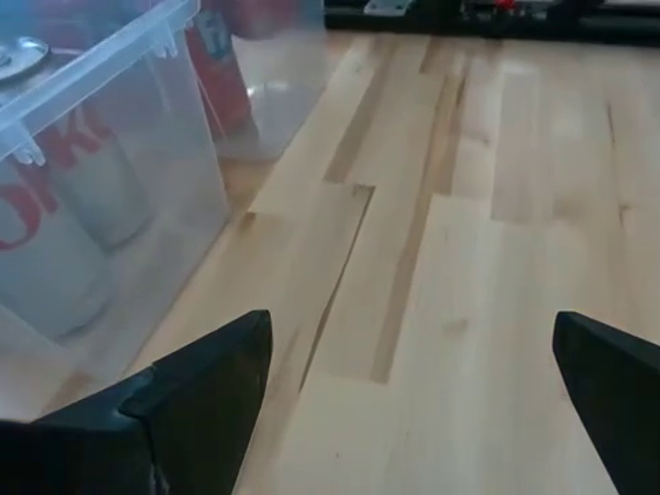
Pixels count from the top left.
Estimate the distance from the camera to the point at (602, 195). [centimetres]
30.5
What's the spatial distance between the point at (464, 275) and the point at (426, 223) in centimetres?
5.1
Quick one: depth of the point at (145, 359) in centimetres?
26.2
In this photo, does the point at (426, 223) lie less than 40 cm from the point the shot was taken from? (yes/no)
Yes
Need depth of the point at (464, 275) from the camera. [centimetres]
27.3
